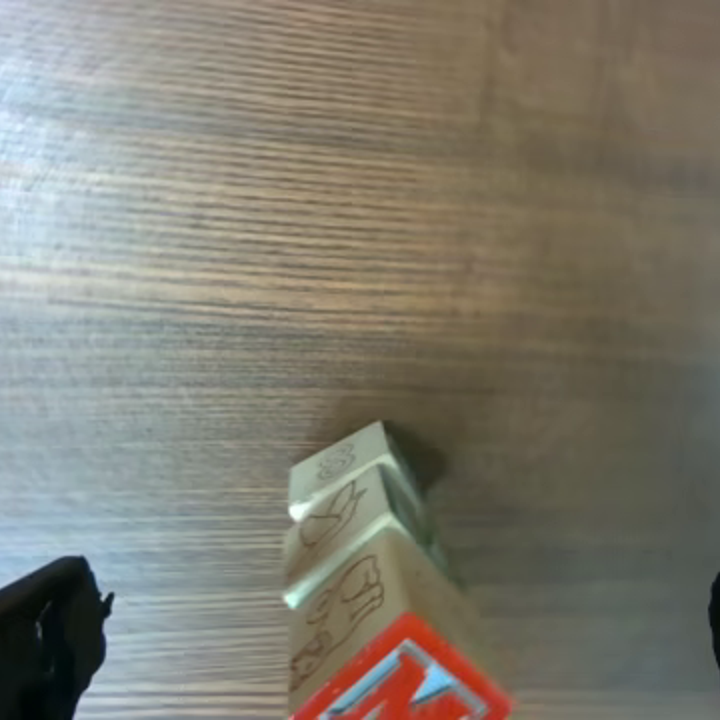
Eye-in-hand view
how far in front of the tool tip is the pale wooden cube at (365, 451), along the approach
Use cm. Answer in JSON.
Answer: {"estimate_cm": 7.8}
